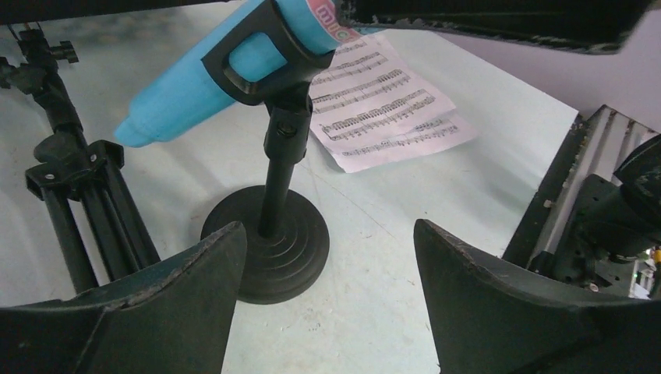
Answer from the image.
Query: Tell me the depth offset from the spot at pixel (491, 25) to the spot at pixel (114, 19). Tell me briefly.
Result: 0.378 meters farther.
Query: Any idea how far the spot at pixel (491, 25) is from the spot at pixel (114, 19)? Tell me briefly.
Result: Around 0.555 meters.
Query: Can you measure the spot at pixel (493, 212) to the spot at pixel (390, 45)? Tell me briefly.
Result: I get 0.332 meters.
Query: Could you estimate how far the spot at pixel (517, 287) is from the camera? Tell me briefly.
Result: The camera is 0.074 meters from the spot at pixel (517, 287).
